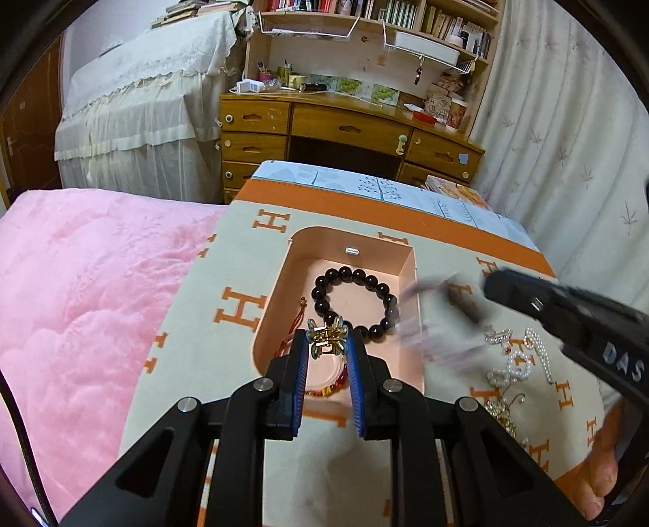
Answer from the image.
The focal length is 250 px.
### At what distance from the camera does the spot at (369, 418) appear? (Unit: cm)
Roughly 6.5 cm

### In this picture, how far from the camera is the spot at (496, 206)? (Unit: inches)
Roughly 32.0 in

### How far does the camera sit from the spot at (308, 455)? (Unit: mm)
Roughly 154 mm

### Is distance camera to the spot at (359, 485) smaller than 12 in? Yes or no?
Yes

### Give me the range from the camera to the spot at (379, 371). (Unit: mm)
Roughly 87 mm

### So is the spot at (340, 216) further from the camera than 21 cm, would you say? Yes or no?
Yes

